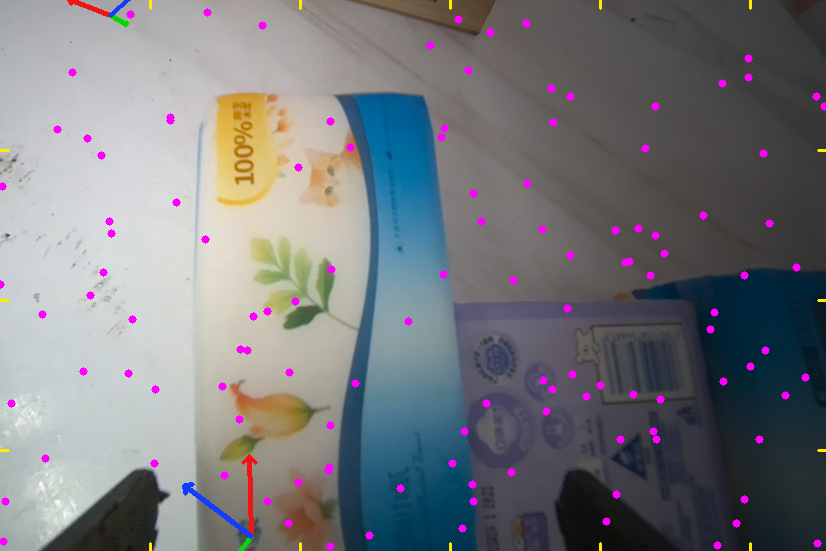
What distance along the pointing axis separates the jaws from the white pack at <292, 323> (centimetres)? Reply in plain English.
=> For the fingertips to be even with the white pack at <292, 323>, the arm must advance 2.2 cm.
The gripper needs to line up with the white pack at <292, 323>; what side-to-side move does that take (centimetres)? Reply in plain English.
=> Laterally, the white pack at <292, 323> lies away from the gripper tips by 1.7 cm left.
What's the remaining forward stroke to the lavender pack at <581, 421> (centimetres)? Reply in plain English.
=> The axial distance from the jaws to the lavender pack at <581, 421> is 3.7 cm.
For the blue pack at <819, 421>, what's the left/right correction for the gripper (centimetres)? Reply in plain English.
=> The lateral shift required before the jaws line up with the blue pack at <819, 421> is 14.7 cm right.
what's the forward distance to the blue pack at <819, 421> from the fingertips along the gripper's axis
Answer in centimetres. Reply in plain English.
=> Counting only the direction the gripper points, the blue pack at <819, 421> is ahead of the jaw tips by 3.6 cm.
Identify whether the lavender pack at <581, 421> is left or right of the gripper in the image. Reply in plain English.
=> Relative to the gripper, the lavender pack at <581, 421> is on the right.
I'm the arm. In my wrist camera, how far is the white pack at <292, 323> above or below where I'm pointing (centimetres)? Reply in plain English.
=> In the gripper's frame, the white pack at <292, 323> sits relative to its pointing line, up or down, at 2.9 cm up.
